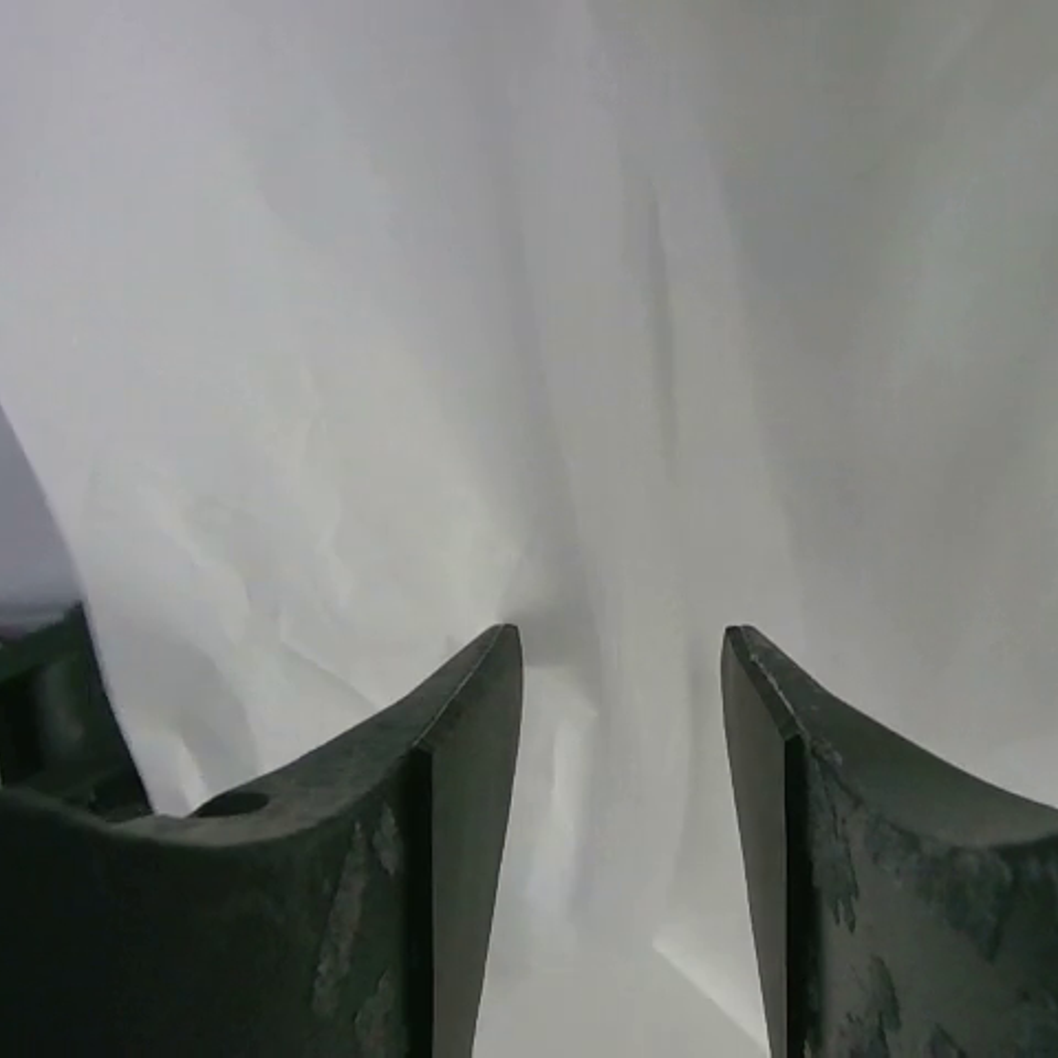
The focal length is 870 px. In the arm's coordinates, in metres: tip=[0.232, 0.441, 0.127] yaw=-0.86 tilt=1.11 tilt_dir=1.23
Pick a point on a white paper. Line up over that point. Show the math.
White paper: at (873, 331)
Spot straight below the gripper: (913, 617)
Gap right in the picture ≈ 0.003 m
Gap up in the picture ≈ 0.071 m
Picture right, in the arm's axes = (cos(yaw), sin(yaw)) = (cos(-0.86), sin(-0.86)) = (0.652, -0.758)
Picture up, in the arm's axes = (-sin(yaw), cos(yaw)) = (0.758, 0.652)
Move = gap right × picture right + gap up × picture up = 0.003 × (0.652, -0.758) + 0.071 × (0.758, 0.652) = (0.056, 0.044) m
New position = tip + move = (0.232, 0.441) + (0.056, 0.044) = (0.288, 0.485) m
Distance to move = √(0.056² + 0.044²) = 0.071 m
Lined up to begin with (within 0.02 m)? 0.071 ≥ 0.02, so no
